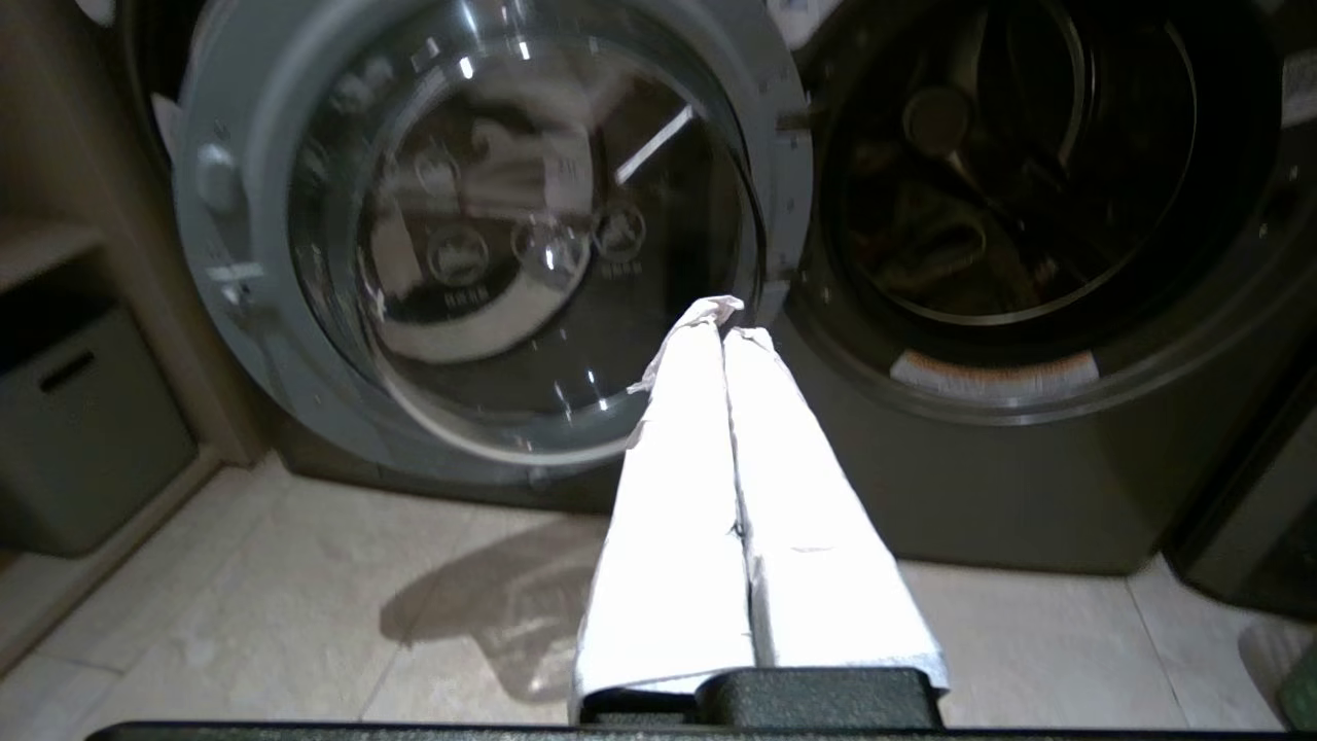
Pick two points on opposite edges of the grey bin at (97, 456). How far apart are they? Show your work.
Actual size: about 35.3 cm
Opposite edges: (97, 313), (97, 545)
Size in the image = 545 - 313 = 232 px
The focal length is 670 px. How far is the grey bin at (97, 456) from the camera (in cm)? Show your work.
Depth = focal length * actual size / size in the image = 670 * 35.3 / 232 = 101.9 cm
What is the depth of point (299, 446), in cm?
113.1
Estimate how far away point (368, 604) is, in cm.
98.6
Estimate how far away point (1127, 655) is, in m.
0.894
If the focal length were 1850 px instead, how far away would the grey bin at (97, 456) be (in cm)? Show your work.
Depth = focal length * actual size / size in the image = 1850 * 35.3 / 232 = 281.5 cm
